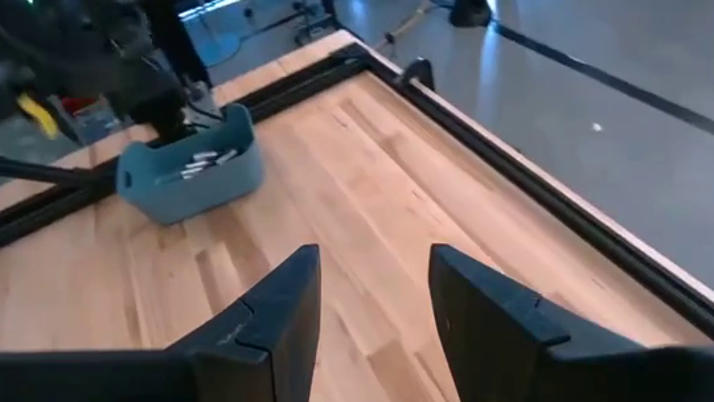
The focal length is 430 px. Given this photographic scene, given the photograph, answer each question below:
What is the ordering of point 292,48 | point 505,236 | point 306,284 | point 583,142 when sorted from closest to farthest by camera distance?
point 306,284, point 505,236, point 583,142, point 292,48

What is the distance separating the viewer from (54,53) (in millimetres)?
380

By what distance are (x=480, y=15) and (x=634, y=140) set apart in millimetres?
1180

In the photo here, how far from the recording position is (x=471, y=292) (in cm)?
8.0

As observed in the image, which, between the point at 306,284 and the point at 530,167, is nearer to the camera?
the point at 306,284

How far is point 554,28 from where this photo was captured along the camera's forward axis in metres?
2.29

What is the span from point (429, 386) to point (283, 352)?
39.1 cm

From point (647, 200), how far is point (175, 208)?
1.55 metres

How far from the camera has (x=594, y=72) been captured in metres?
1.99

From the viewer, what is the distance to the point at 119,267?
58.5cm

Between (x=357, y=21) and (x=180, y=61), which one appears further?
(x=357, y=21)

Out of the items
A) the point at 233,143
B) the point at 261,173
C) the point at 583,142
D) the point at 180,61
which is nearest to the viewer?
the point at 261,173

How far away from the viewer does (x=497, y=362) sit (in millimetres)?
71

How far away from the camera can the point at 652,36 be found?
6.857ft

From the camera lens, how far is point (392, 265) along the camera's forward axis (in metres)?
0.51

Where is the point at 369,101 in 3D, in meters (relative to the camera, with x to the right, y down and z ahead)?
(0.021, -0.172, 0.734)

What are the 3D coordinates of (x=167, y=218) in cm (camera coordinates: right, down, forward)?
(-27.3, 2.5, 60.4)

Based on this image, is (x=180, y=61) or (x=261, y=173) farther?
(x=180, y=61)

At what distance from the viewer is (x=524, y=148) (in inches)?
69.34

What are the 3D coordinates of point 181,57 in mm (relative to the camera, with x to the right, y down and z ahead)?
(-450, -369, 1066)

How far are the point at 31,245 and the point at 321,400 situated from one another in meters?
0.55

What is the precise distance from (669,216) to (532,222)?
49.17 inches

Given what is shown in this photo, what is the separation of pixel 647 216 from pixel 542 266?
1252mm
